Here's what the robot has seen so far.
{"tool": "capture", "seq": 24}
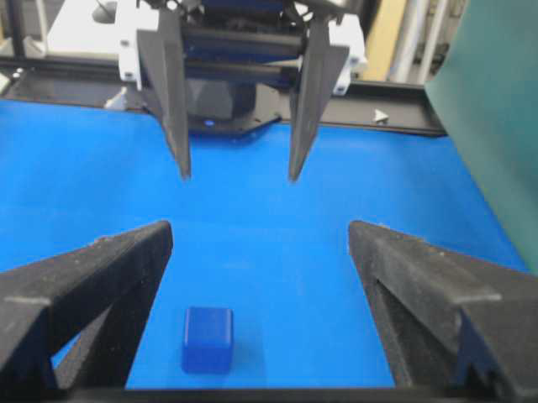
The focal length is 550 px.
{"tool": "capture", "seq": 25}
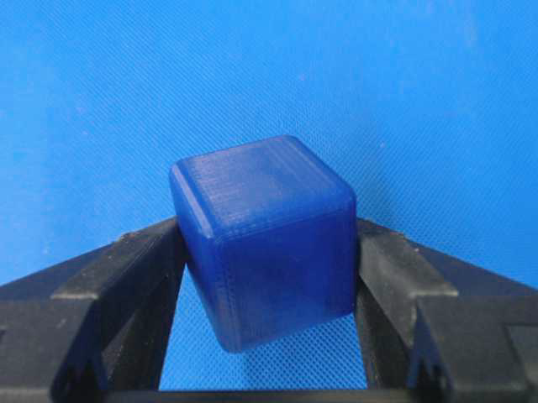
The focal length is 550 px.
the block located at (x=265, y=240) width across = 0.039 metres
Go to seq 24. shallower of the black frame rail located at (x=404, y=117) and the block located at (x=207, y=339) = The block
